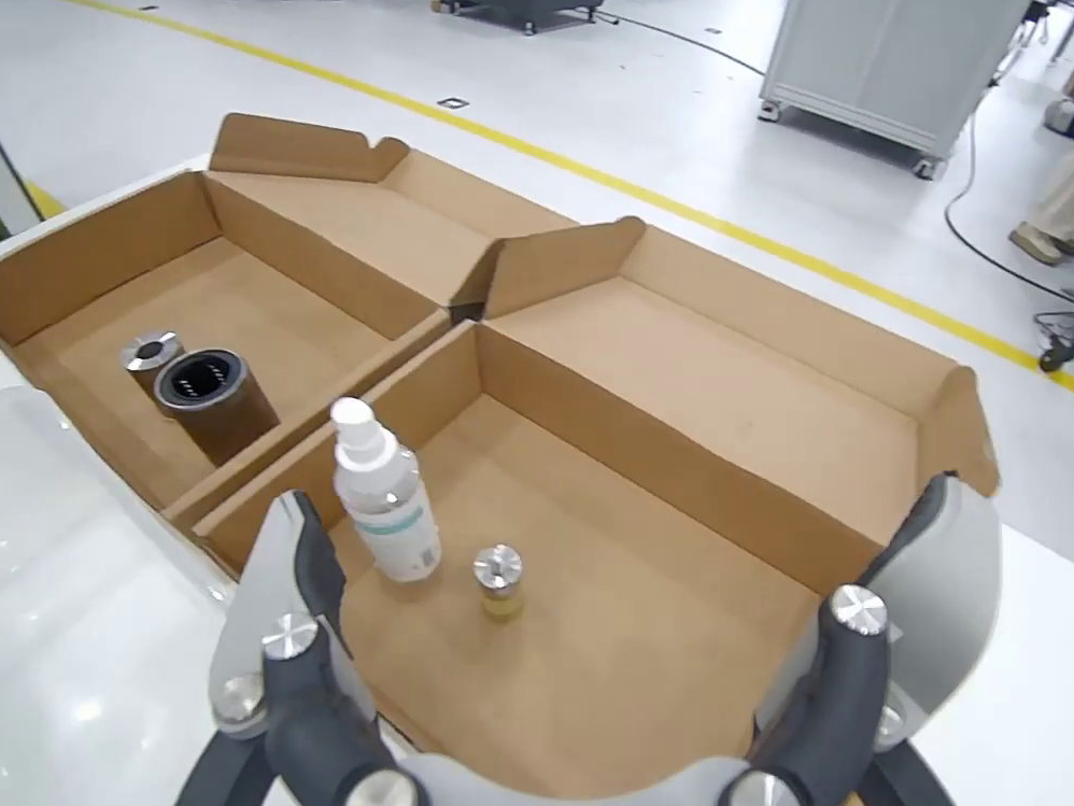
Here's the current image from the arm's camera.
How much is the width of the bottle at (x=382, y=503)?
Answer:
Approx. 1.5 inches
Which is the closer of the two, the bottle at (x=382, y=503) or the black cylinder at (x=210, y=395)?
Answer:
The bottle
